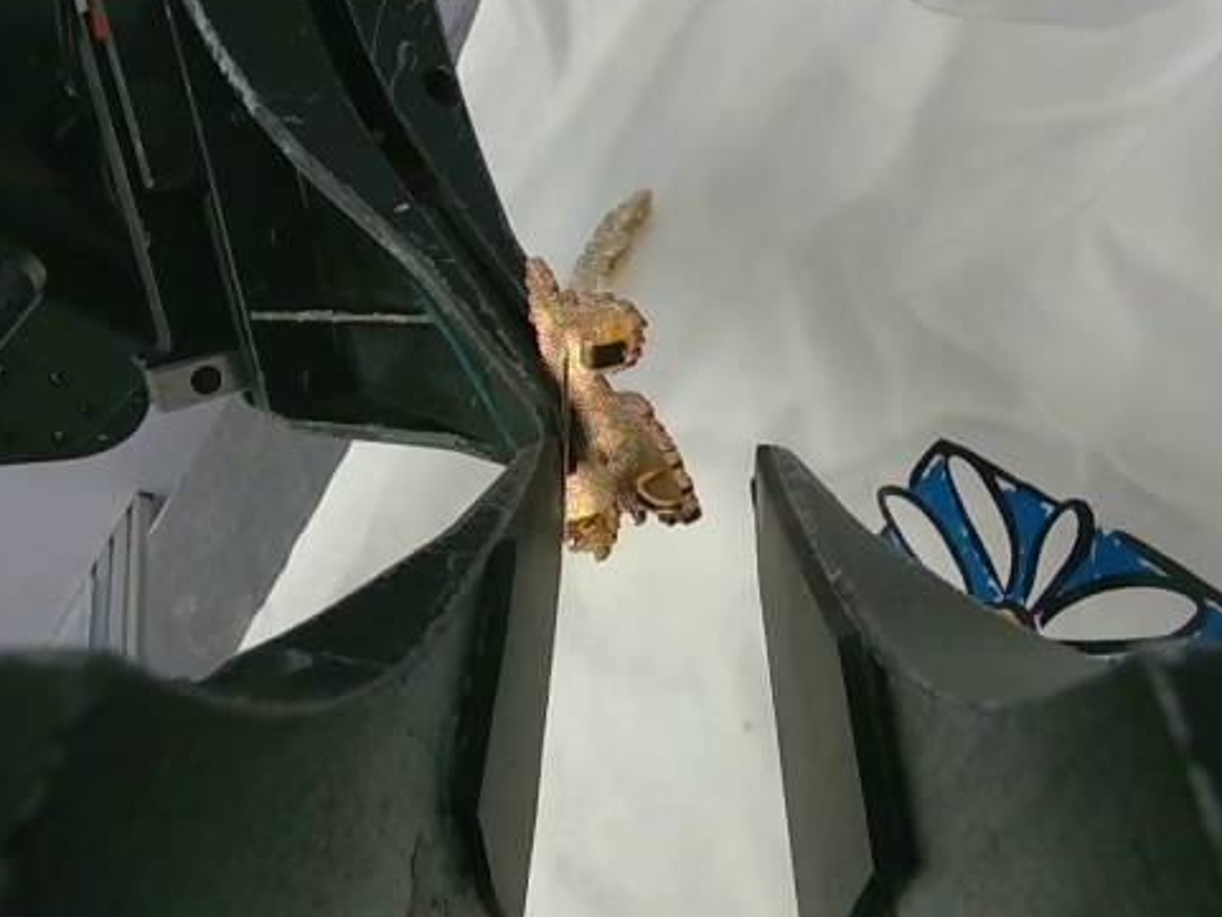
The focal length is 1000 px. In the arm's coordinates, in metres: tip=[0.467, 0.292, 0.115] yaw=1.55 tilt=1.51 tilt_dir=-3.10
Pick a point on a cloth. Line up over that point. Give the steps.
Cloth: at (1060, 151)
Where the gripper would land: (660, 471)
Gap right in the image ≈ 0.045 m
Gap up in the image ≈ 0.102 m
Image right, in the arm's axes = (cos(yaw), sin(yaw)) = (cos(1.55), sin(1.55)) = (0.021, 1.000)
Image up, in the arm's axes = (-sin(yaw), cos(yaw)) = (-1.000, 0.021)
Move = gap right × image right + gap up × image up = 0.045 × (0.021, 1.000) + 0.102 × (-1.000, 0.021) = (-0.101, 0.047) m
Target = tip + move = (0.467, 0.292) + (-0.101, 0.047) = (0.366, 0.339) m
Distance to move = √((-0.101)² + 0.047²) = 0.111 m
Lined up already (within 0.02 m)? 0.111 ≥ 0.02, so no
